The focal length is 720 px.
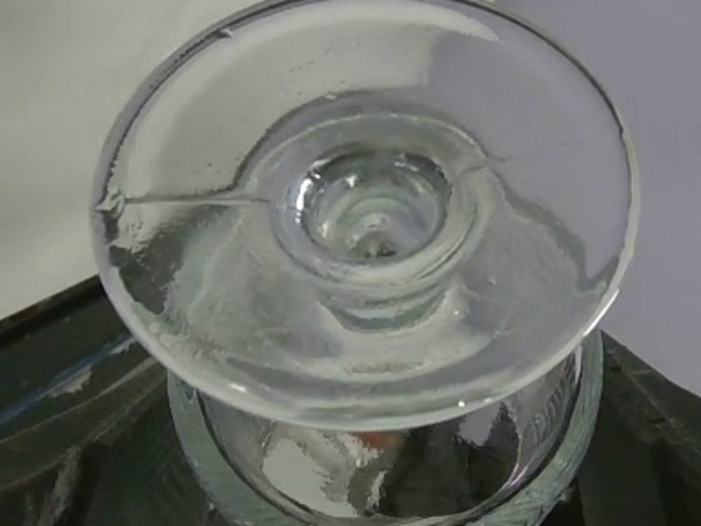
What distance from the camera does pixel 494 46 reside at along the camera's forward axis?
103 millimetres

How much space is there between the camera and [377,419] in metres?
0.08

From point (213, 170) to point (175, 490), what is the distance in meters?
0.04

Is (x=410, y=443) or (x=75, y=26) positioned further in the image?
(x=75, y=26)

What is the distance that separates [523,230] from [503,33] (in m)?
0.03

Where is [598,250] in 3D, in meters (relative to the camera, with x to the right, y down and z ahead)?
(0.032, -0.002, 0.089)

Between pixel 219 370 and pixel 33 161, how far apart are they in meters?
0.17

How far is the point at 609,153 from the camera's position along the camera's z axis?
0.09 m

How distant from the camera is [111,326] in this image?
42.3cm

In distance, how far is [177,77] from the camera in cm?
10.0

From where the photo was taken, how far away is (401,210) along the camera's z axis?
100 millimetres

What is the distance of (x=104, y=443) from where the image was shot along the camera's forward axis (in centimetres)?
9.0

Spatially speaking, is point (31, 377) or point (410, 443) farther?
point (31, 377)

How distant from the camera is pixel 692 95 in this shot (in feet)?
2.66

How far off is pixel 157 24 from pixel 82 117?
0.122ft

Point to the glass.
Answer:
(370, 195)

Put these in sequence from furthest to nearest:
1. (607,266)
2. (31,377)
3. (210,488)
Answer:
1. (31,377)
2. (210,488)
3. (607,266)

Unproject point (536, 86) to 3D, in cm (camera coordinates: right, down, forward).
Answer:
(2.7, -2.5, 10.0)
